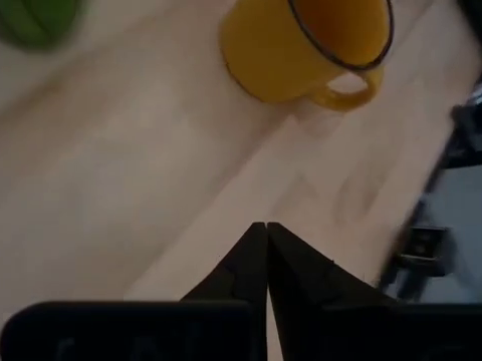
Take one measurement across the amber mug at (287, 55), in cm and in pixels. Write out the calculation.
Physical size ≈ 13.4 cm
Edge pixels: (222, 55), (385, 55)
Apparent size = 385 - 222 = 163 px
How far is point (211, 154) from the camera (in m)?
0.280
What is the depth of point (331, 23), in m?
0.282
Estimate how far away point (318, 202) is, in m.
0.339
